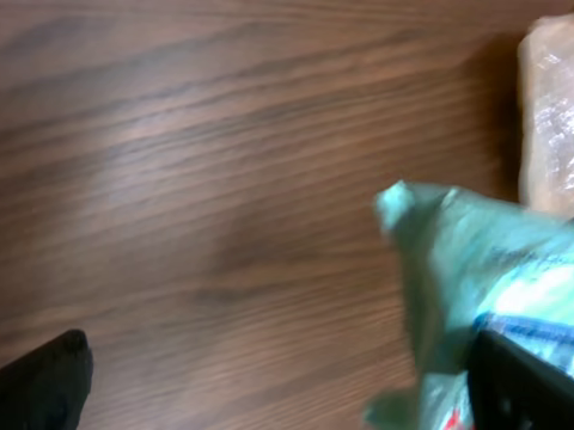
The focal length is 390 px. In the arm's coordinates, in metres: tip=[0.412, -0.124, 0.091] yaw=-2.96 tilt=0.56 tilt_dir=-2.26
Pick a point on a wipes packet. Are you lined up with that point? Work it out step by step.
Wipes packet: at (505, 262)
Where the gripper would land: (172, 266)
Gap right in the image ≈ 0.051 m
Gap up in the image ≈ 0.023 m
Image right, in the arm's axes = (cos(yaw), sin(yaw)) = (cos(-2.96), sin(-2.96)) = (-0.984, -0.181)
Image up, in the arm's axes = (-sin(yaw), cos(yaw)) = (0.181, -0.984)
Move = gap right × image right + gap up × image up = 0.051 × (-0.984, -0.181) + 0.023 × (0.181, -0.984) = (-0.046, -0.032) m
Goal = tip + move = (0.412, -0.124) + (-0.046, -0.032) = (0.366, -0.156) m
Length of the move = √((-0.046)² + (-0.032)²) = 0.056 m
Lined up (within 0.02 m)? 0.056 ≥ 0.02, so no
